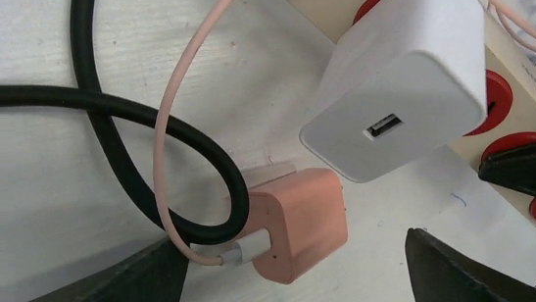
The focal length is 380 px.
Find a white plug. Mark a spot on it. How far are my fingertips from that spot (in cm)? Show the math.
Where the fingertips would meet: pixel (298, 235), depth ≈ 14.8 cm
White plug: pixel (402, 92), depth ≈ 10.1 cm
Forward = object depth - fingertip depth = 10.1 - 14.8 = -4.7 cm
Right of the fingertips ≈ 3.0 cm
Down from the fingertips ≈ -4.5 cm
Distance = sqrt(forward^2 + right^2 + down^2) = sqrt((-4.7)^2 + 3.0^2 + (-4.5)^2) = 7.2 cm
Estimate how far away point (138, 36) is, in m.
0.15
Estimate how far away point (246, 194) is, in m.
0.15
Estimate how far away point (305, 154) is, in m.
0.20
